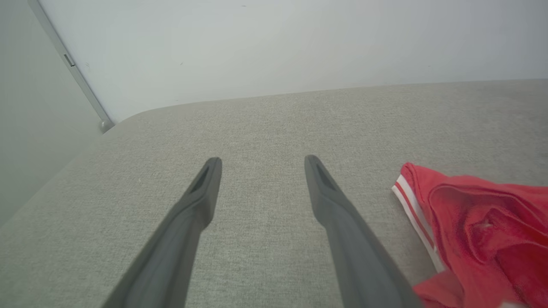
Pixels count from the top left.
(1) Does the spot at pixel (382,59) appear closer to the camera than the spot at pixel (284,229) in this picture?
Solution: Nope
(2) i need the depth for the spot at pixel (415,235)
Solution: Roughly 17.0 cm
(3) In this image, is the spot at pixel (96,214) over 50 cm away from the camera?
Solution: Nope
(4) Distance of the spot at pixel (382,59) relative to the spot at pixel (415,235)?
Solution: Roughly 53.0 cm
